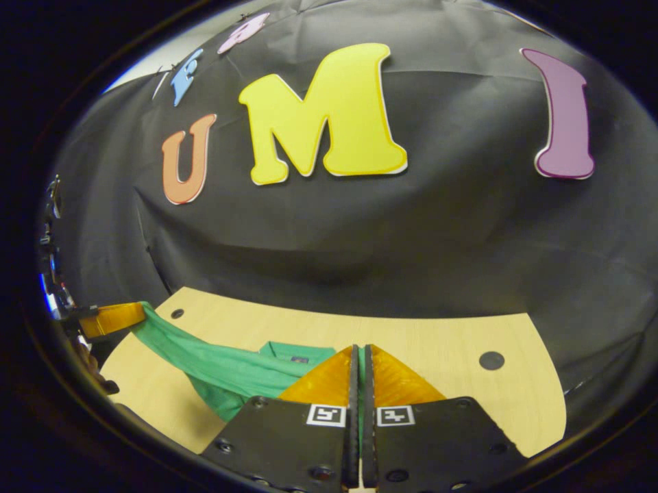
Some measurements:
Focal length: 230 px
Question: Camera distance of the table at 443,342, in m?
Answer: About 0.363m.

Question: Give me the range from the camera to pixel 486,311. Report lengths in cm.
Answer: About 39.4cm.

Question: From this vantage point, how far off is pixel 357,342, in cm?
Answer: About 41.7cm.

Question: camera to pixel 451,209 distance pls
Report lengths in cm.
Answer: About 32.2cm.

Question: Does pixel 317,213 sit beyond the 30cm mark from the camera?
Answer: Yes.

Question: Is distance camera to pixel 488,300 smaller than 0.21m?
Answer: No.

